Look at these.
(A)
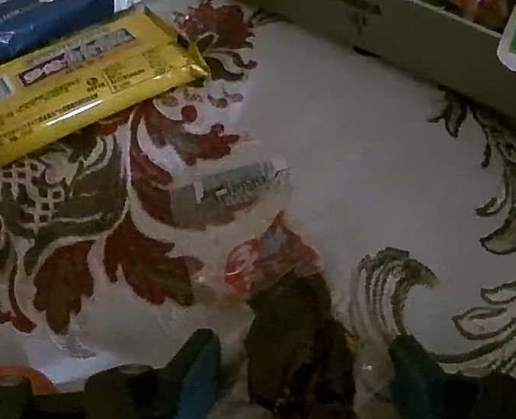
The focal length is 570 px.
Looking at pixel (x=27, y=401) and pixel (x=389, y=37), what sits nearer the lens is pixel (x=27, y=401).
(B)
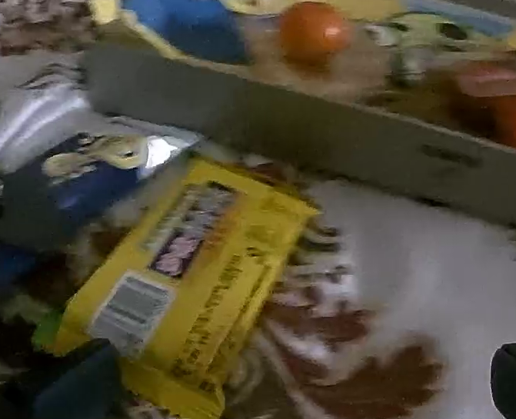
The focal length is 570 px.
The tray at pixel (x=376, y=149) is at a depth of 9 inches.
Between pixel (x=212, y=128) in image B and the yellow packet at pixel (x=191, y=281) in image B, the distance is 4 inches.
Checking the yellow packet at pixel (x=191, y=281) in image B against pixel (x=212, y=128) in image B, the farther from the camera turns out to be pixel (x=212, y=128) in image B.
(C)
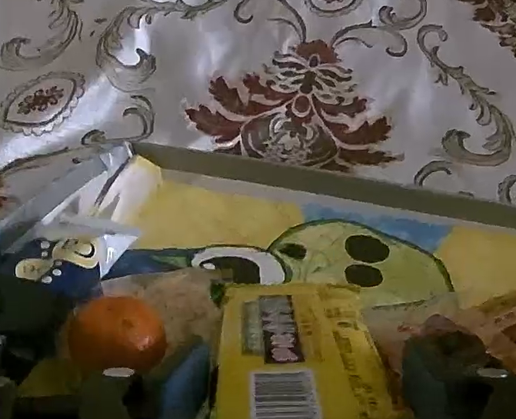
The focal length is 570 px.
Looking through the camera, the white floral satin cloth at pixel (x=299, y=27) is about 20 inches away.
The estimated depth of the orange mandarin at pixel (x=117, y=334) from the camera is 7 inches.
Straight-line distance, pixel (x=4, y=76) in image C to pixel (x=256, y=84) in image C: 8 inches.
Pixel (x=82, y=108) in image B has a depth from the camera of 10 inches.
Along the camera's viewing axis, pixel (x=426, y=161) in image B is 9 inches out.
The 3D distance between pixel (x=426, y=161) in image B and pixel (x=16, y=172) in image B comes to 6 inches.
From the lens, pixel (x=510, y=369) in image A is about 6 inches away.
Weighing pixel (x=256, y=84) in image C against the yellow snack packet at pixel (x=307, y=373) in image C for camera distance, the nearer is the yellow snack packet at pixel (x=307, y=373) in image C.
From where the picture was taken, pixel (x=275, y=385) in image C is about 5 inches away.
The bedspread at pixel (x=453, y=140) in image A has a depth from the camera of 8 inches.
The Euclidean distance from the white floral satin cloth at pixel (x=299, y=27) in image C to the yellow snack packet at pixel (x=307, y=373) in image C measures 17 inches.
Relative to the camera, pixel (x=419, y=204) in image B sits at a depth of 9 inches.
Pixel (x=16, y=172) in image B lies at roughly 8 inches from the camera.
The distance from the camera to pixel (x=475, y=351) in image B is 7 inches.
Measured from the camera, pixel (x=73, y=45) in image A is 9 inches away.
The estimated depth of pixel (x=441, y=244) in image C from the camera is 13 inches.
